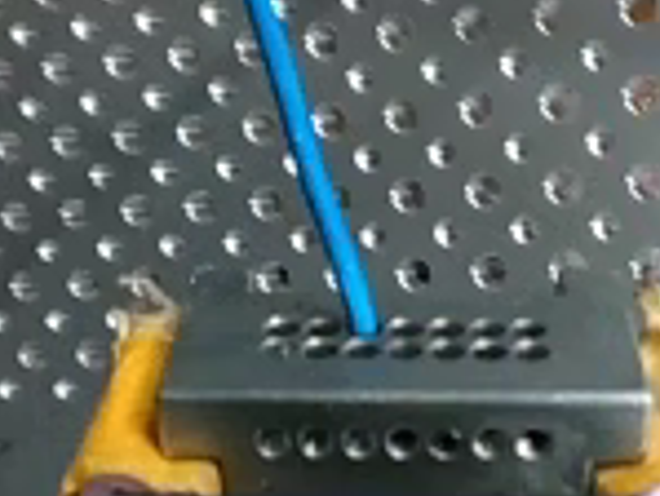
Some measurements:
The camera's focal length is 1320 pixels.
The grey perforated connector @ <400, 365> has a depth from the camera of 11.6 cm.
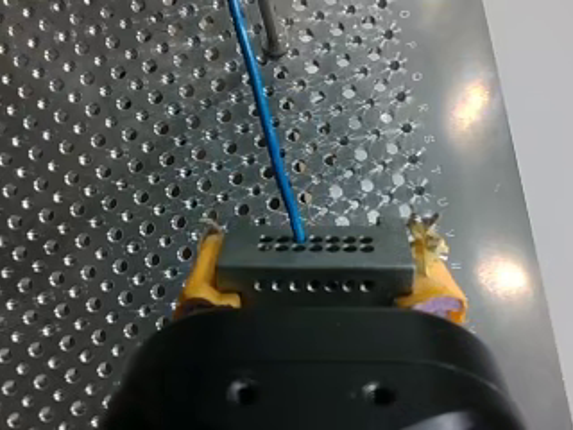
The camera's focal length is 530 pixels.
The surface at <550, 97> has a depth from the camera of 32.8 cm.
